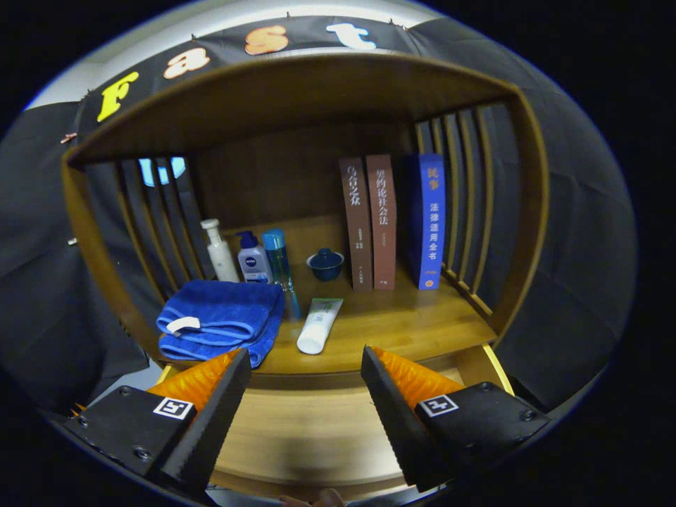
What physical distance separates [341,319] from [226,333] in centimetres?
17.6

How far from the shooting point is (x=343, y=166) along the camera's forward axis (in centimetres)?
32.9

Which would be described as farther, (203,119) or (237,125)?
(237,125)

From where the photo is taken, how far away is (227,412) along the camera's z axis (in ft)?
0.23

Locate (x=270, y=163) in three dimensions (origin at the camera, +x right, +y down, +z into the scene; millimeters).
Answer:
(-142, -230, 458)

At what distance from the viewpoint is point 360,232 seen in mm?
372

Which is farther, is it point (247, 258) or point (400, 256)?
point (400, 256)

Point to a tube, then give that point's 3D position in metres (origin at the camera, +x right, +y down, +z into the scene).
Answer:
(319, 324), at (-0.024, 0.112, 0.300)

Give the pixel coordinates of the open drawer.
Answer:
[301, 436]

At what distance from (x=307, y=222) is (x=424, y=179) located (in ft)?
0.95

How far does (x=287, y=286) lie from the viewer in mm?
444

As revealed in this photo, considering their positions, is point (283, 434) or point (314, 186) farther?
point (314, 186)

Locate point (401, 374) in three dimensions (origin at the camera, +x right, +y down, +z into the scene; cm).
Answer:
(3.6, 7.2, 10.3)

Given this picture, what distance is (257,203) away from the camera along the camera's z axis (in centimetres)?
49.3

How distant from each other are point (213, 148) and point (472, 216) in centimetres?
55.6

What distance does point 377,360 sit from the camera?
118 mm

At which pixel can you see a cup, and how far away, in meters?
[325,265], 0.441 meters

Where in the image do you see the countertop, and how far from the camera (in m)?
(407, 321), 0.329 m

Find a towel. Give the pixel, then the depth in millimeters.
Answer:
(220,321), 269 millimeters

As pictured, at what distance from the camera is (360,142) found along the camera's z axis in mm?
452

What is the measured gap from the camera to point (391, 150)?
46.2 cm

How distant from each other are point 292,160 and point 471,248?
0.41m
